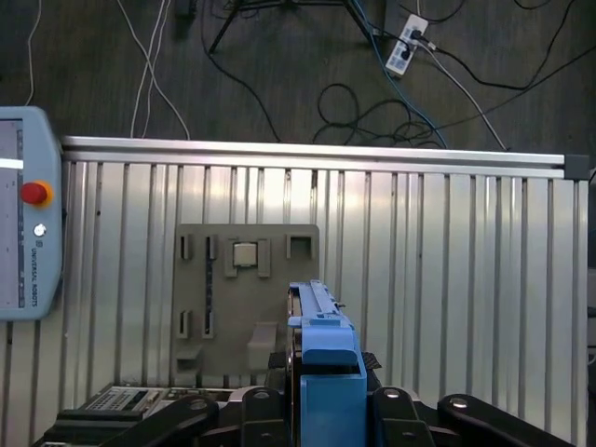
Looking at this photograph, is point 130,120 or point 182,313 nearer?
point 182,313

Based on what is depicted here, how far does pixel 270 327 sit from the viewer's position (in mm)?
513

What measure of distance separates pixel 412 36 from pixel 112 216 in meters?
1.32

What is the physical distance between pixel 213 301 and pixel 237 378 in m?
0.12

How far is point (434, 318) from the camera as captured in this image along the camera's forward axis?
0.55 meters

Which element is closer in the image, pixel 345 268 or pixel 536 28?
pixel 345 268

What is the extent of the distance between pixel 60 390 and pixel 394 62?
1.42 metres

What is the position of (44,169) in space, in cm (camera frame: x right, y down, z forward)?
(-34.7, -8.1, 50.4)

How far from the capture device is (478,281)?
0.55 meters

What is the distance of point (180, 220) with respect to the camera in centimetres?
54.7

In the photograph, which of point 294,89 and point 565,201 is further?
point 294,89

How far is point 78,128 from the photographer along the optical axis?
1389 mm

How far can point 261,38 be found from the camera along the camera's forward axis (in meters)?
1.41

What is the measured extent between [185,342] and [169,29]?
4.320 ft

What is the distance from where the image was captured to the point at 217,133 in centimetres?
139.4

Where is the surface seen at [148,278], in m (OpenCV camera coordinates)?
(-0.217, 0.076, 0.543)

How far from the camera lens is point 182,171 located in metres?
0.55

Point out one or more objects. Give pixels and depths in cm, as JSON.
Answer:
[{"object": "disk", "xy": [326, 373], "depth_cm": 12.3}, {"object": "small chip", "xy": [244, 254], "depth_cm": 52.8}]
